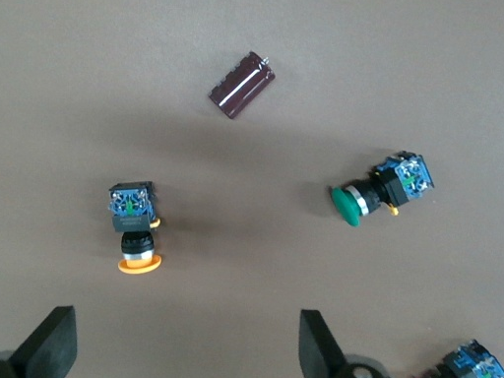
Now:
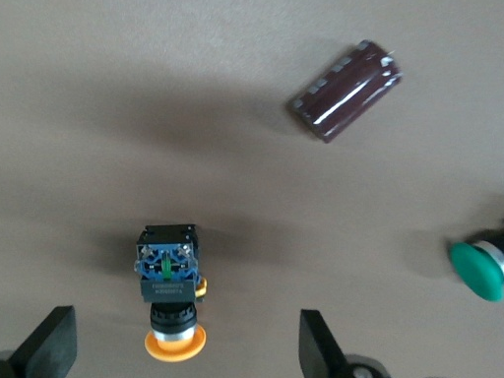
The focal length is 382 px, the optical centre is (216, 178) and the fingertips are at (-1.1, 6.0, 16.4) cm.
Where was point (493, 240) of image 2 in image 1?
[356, 184]
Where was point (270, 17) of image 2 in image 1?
[192, 38]
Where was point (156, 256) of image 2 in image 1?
[122, 199]
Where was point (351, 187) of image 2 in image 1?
[256, 151]
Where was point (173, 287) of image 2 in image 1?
[134, 220]
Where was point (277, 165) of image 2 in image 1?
[204, 138]
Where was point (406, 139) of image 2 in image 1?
[290, 116]
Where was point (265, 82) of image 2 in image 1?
[192, 81]
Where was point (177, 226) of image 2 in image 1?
[139, 182]
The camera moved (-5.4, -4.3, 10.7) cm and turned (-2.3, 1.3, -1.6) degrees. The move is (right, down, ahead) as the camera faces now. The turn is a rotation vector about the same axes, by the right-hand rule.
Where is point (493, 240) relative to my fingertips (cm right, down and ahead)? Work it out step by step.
In image 1: (356, 184)
Lens distortion: small
Without the rotation = (356, 184) rotated by (2.3, -1.3, 1.6) degrees = (346, 172)
Disparity in x = 346 − 493 = -147 px
Pixels from centre = 346 − 216 = 130 px
Depth = (focal length × move right − pixels from centre × move ahead) ÷ disparity = (382 × (-5.4) − 130 × 10.7) ÷ (-147) = (-2062.8 − 1391) ÷ (-147) = -3453.8 ÷ (-147) = 23.5 cm
Right of the camera ≈ 17.3 cm
Down from the camera ≈ 3.9 cm
Offset = (right, down, depth) − fingertips = (17.3, 3.9, 23.5) − (-1.1, 6.0, 16.4) = (18.4, -2.1, 7.1) cm
Between the fingers? no
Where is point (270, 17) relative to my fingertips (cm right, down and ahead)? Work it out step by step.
In image 1: (192, 38)
Lens distortion: small
Without the rotation = (192, 38) rotated by (2.3, -1.3, 1.6) degrees = (187, 19)
Disparity in x = 187 − 270 = -83 px
Pixels from centre = 187 − 216 = -29 px
Depth = (focal length × move right − pixels from centre × move ahead) ÷ disparity = (382 × (-5.4) − (-29) × 10.7) ÷ (-83) = (-2062.8 − (-310.3)) ÷ (-83) = -1752.5 ÷ (-83) = 21.1 cm
Right of the camera = (x − centre x) × depth ÷ focal length = (270 − 216) × 21.1 ÷ 382 = 3.0 cm
Down from the camera = (y − centre y) × depth ÷ focal length = (17 − 178) × 21.1 ÷ 382 = -8.9 cm
Offset = (right, down, depth) − fingertips = (3.0, -8.9, 21.1) − (-1.1, 6.0, 16.4) = (4.1, -14.9, 4.7) cm
Between the fingers? no
